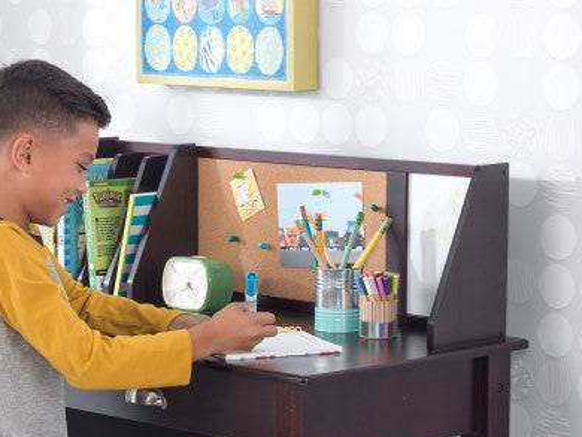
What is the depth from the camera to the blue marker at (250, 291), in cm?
371.4
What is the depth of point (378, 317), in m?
3.610
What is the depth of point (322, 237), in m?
3.801
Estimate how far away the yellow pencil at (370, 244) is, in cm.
368.8
